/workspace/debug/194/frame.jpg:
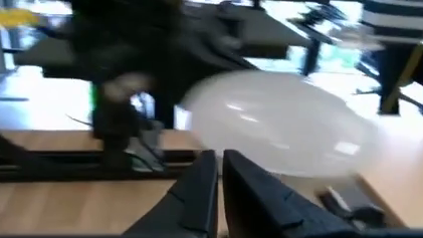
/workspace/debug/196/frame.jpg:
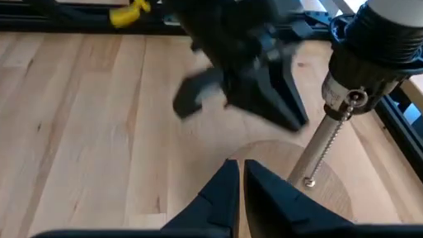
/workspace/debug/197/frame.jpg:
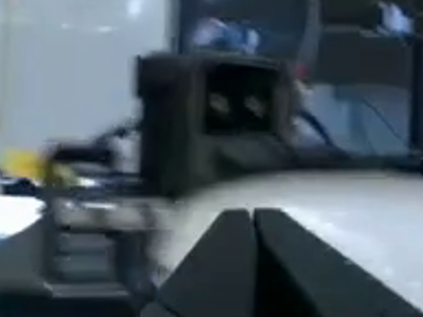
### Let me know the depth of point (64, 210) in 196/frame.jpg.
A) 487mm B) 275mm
B)

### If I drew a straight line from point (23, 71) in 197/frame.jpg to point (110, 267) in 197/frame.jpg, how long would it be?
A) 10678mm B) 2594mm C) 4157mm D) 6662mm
B)

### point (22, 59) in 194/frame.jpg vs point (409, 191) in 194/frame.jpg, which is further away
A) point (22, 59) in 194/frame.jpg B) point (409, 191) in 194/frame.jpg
A)

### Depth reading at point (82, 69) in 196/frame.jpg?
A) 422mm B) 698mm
A)

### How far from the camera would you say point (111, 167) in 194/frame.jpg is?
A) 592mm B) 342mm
A)

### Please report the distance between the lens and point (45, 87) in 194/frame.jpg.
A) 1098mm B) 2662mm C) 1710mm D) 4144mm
B)

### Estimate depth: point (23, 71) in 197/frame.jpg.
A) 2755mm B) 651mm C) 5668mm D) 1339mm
A)

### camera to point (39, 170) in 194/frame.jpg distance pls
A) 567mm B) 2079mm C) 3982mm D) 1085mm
A)

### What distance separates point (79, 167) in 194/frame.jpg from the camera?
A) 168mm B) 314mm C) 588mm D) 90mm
C)

